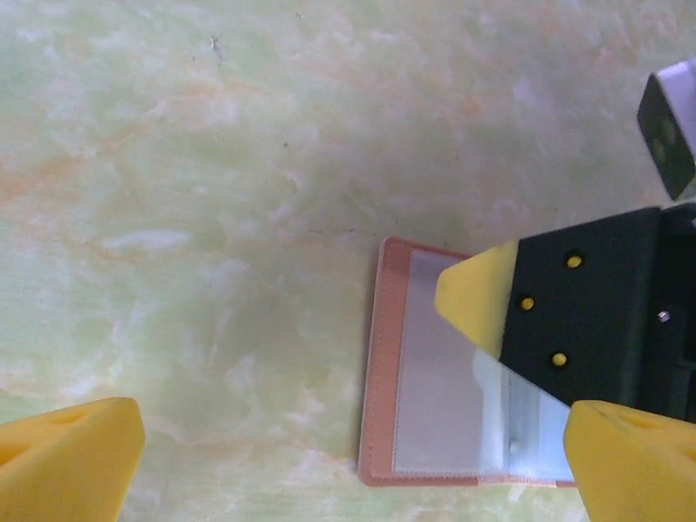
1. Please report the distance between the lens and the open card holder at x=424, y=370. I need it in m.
0.195 meters
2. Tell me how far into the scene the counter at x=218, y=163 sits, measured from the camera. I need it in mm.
176 millimeters
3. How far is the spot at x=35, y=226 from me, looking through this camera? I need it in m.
0.149 meters
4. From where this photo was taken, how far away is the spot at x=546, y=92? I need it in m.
0.255 meters
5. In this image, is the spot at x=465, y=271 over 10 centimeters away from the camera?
Yes
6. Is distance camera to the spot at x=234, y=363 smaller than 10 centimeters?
No
